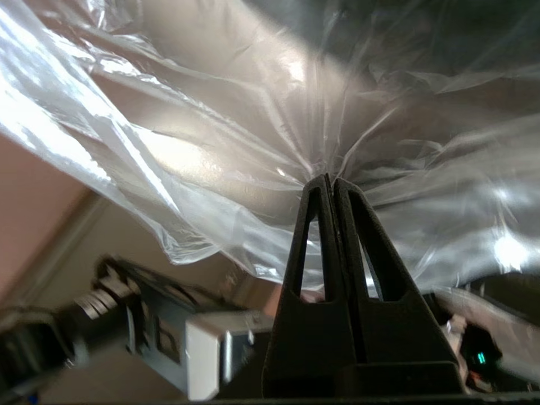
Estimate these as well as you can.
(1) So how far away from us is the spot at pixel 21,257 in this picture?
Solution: That's 23.6 inches.
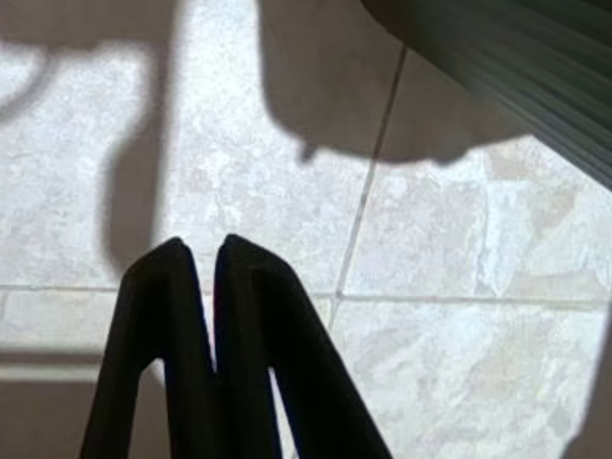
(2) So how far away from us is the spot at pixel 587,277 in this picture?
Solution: That's 26.0 inches.
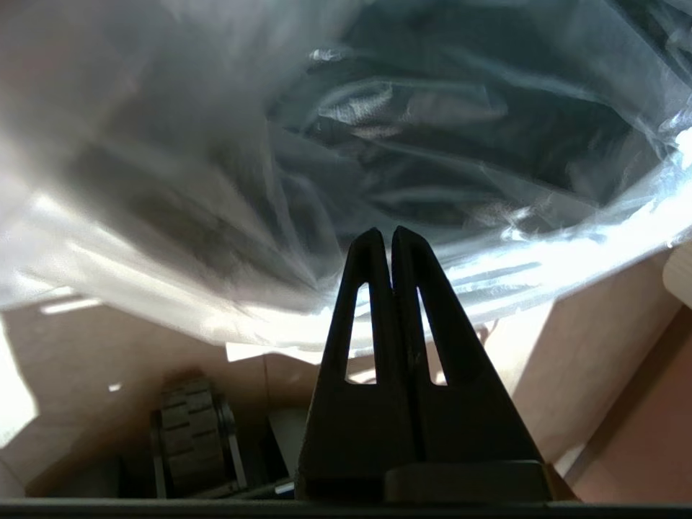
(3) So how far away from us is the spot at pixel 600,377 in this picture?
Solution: That's 37.9 inches.
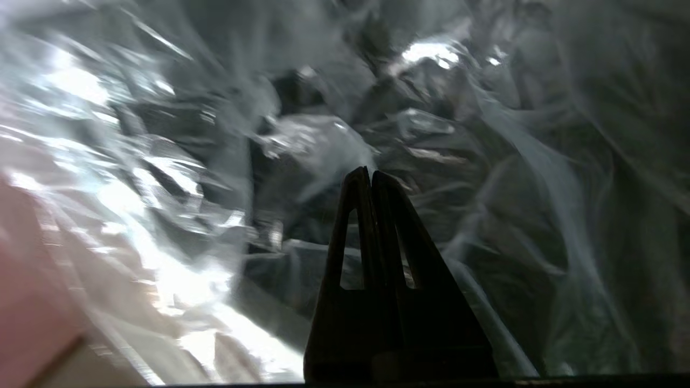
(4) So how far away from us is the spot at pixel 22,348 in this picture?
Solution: That's 22.4 inches.
